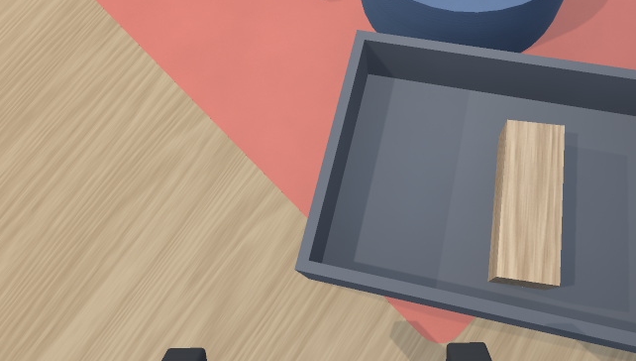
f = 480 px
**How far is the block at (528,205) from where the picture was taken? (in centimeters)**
20.2cm

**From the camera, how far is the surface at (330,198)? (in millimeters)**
219mm

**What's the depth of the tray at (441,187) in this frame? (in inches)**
9.1in

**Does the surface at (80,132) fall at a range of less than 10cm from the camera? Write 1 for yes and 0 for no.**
0

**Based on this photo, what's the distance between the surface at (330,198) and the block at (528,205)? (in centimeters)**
8.8cm

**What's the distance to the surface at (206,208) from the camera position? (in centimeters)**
25.0cm

